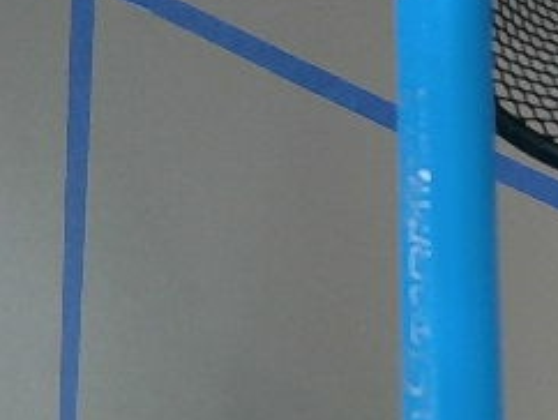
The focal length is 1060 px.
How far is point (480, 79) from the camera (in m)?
0.16
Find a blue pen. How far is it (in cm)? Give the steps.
Pixel: (448, 328)
Opposite edges: (403, 349), (499, 345)
Size in pixels = √((499 − 403)² + (349 − 345)²) = 96 px
Physical size ≈ 1.4 cm
Distance from the camera = focal length × physical size / size in pixels = 1060 × 1.4 / 96 = 15.5 cm
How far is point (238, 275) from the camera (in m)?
0.41
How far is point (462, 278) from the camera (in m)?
0.15
